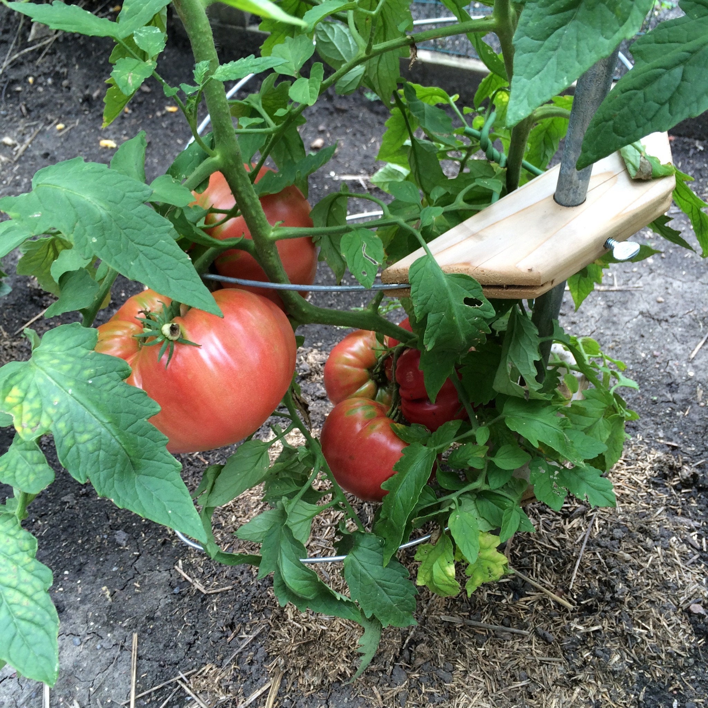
What is the depth value of the thick green stalk at <517, 152>? No need to be exact. Spell it out.
Seven hundred twelve millimetres.

Could you tell me how far apart the green leaf at <402, 495> and the metal stake at <573, 183> really are? No need to be exact. Spell it out.
Two hundred thirty-four millimetres.

Is pixel <111, 407> farther from the camera than the metal stake at <573, 183>?
No.

What distance is pixel <432, 608> from the camera at? No need to be exact. Spell it out.
Eight hundred fifty-seven millimetres.

Checking: how far is the bent wire hoop at <313, 558> from my camera right now? No need to be exact. Spell it out.
Seven hundred eighty-seven millimetres.

Let me know the depth of the green leaf at <402, 495>. No need to be exact. Spell it out.
Six hundred eighty-three millimetres.

Work out how far the wooden board at <547, 229> is from the camera's viewpoint. No need to be exact. Spell it out.
Six hundred thirty-one millimetres.

Work out how far the large ribbed tomato at <208, 369> is from the camera's viewpoint. No need to be exact. Spell it out.
Six hundred thirty-two millimetres.

